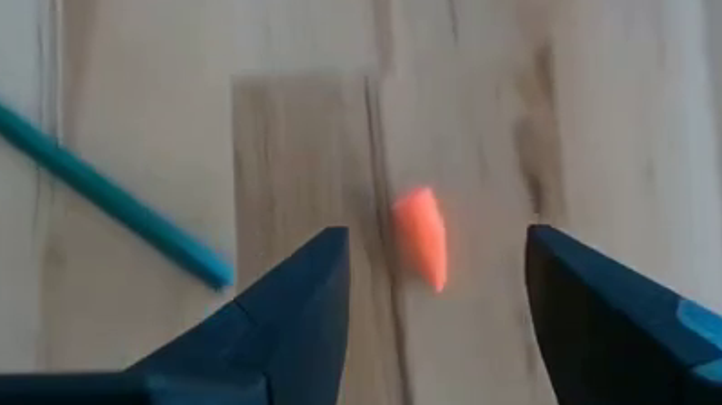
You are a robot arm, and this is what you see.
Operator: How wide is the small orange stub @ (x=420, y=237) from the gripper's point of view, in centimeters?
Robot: approximately 1.2 centimeters
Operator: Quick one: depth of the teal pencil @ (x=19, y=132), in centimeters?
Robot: approximately 15.0 centimeters
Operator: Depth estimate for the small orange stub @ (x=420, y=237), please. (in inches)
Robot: approximately 6.0 inches
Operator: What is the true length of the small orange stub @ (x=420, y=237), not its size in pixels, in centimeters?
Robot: approximately 2.6 centimeters
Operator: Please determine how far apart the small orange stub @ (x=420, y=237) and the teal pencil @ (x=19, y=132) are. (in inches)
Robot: approximately 4.2 inches
